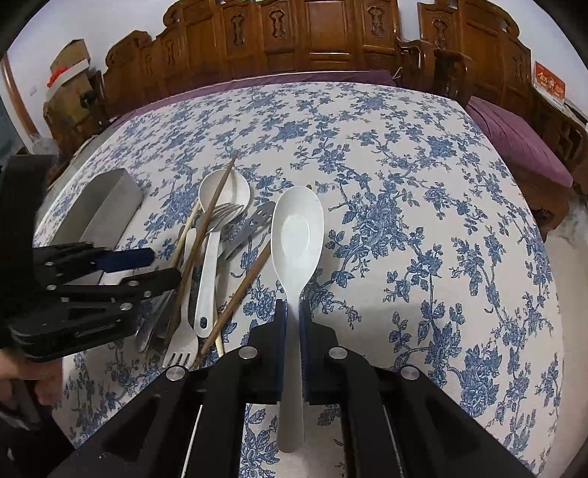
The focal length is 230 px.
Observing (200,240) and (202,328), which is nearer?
(202,328)

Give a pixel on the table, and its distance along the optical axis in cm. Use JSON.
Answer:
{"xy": [425, 206], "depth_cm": 21.6}

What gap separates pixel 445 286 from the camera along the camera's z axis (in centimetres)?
16.4

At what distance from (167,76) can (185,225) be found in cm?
148.4

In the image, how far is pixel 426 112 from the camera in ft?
1.151

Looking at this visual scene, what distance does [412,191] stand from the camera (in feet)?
0.754

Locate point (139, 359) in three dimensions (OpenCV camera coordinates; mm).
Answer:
(-142, 108, 156)

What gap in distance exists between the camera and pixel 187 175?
30.0cm

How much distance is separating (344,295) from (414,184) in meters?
0.158

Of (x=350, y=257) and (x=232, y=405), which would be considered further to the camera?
(x=350, y=257)

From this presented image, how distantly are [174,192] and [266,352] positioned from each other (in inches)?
10.81

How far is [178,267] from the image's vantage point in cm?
20.9

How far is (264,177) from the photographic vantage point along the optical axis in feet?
0.888

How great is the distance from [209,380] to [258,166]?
0.869 ft

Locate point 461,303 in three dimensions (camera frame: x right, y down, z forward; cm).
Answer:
(14.2, 5.2, 15.3)

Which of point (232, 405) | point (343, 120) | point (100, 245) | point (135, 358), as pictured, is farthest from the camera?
point (343, 120)

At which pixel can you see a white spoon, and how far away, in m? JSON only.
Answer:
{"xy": [296, 236], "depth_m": 0.153}

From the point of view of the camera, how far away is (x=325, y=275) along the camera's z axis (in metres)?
0.187

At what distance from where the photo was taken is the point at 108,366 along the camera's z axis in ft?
0.493
